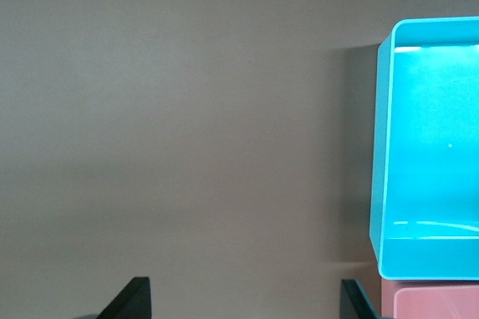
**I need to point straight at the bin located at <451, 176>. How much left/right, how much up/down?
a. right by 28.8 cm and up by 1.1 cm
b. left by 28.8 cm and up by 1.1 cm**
a.

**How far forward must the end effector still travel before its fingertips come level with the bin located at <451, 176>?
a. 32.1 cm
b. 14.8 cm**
a.

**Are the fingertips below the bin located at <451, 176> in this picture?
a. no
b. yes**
b.

